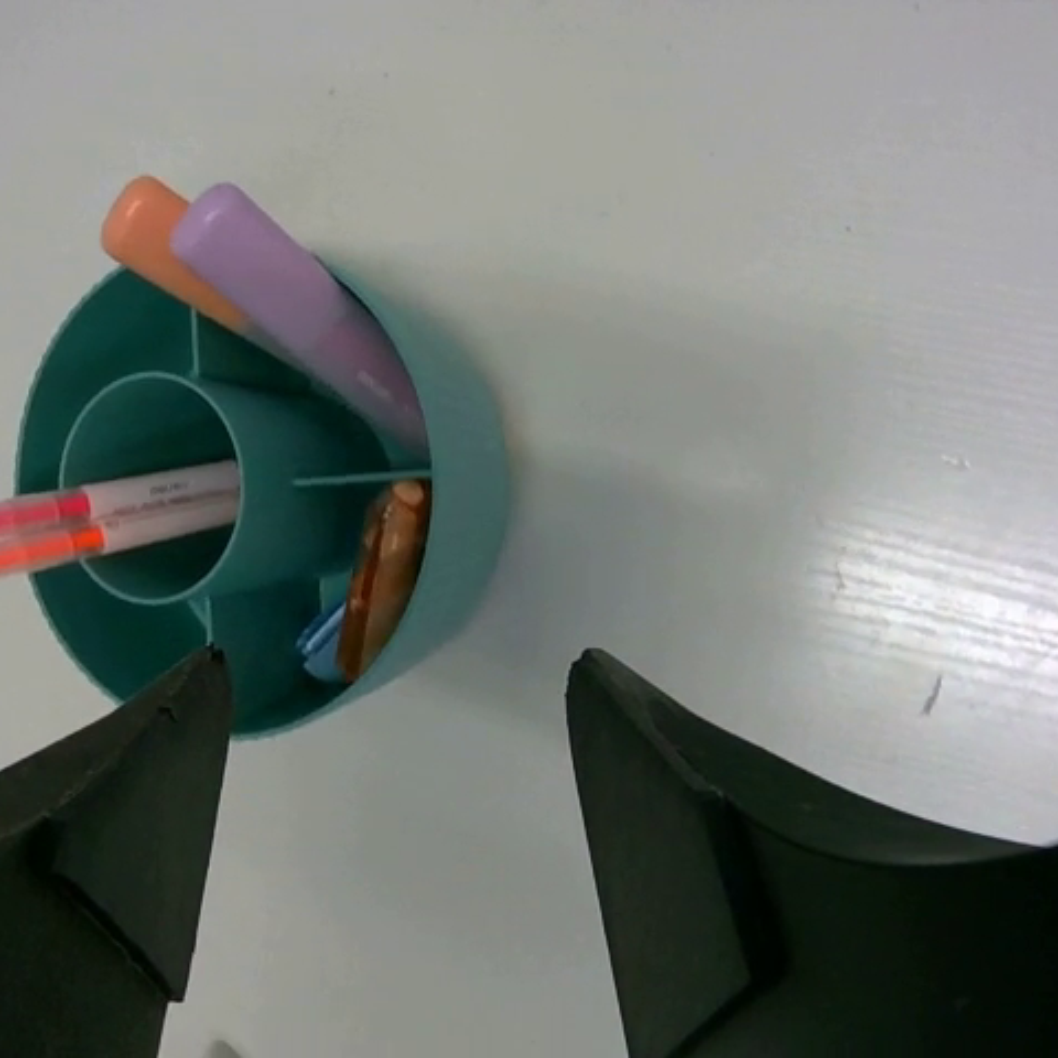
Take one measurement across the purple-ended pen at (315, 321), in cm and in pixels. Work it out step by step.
Actual size ≈ 2.3 cm
Opposite edges: (287, 353), (345, 290)
Size in the image = √((345 − 287)² + (353 − 290)²) = 86 px
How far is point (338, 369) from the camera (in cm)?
24.0
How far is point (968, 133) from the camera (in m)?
0.258
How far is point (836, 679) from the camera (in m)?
0.278
